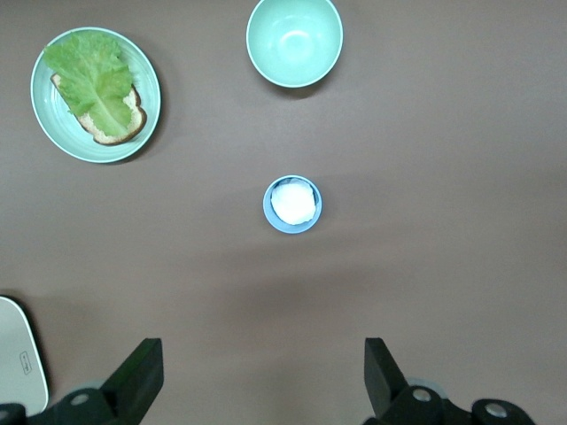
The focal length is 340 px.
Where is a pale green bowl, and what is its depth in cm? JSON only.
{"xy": [294, 35], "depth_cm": 51.5}
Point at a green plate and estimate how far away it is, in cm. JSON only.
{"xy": [62, 127], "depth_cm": 53.8}
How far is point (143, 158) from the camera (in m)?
0.557
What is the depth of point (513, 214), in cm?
56.0
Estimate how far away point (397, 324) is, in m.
0.592
